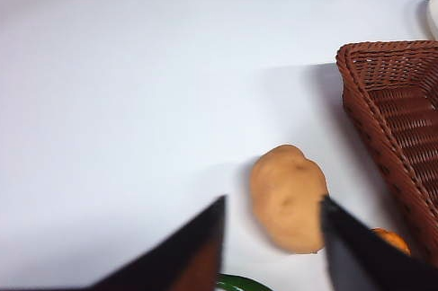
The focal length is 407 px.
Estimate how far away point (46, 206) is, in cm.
31.1
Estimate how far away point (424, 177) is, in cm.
43.7
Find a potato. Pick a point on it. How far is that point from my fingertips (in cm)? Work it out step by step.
Where the fingertips would meet: at (273, 209), depth: about 13.3 cm
Potato: at (287, 196), depth: about 31.5 cm
Ahead = object depth - fingertip depth = 31.5 - 13.3 = 18.2 cm
Right of the fingertips: about 1.0 cm
Down from the fingertips: about 2.7 cm
Straight-line distance = sqrt(ahead^2 + right^2 + down^2) = sqrt(18.2^2 + 1.0^2 + 2.7^2) = 18.4 cm
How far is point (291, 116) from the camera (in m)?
0.449
